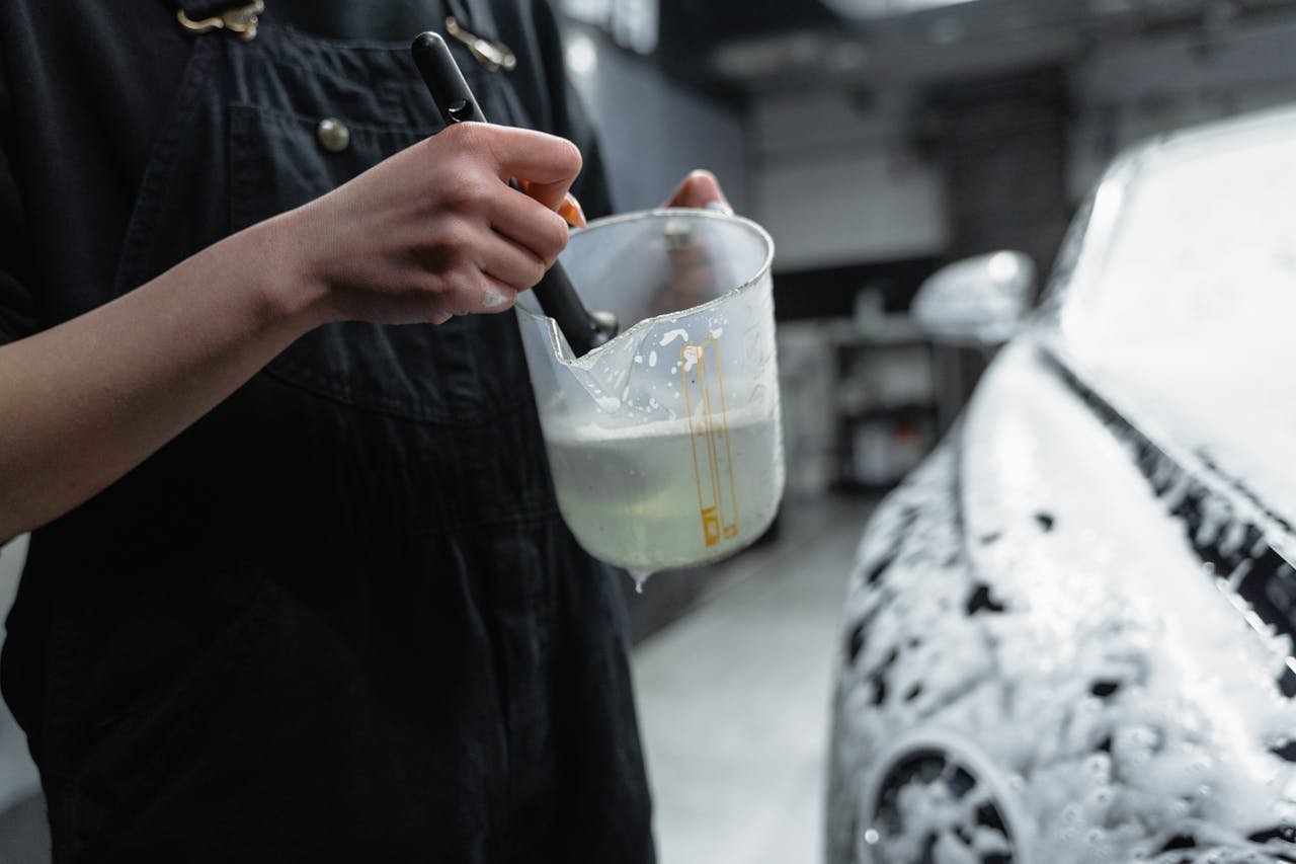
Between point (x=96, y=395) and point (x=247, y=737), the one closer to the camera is point (x=96, y=395).
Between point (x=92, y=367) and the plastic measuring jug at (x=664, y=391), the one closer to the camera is point (x=92, y=367).
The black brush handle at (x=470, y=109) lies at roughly 494 millimetres from the camera.
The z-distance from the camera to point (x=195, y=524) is 551 millimetres.
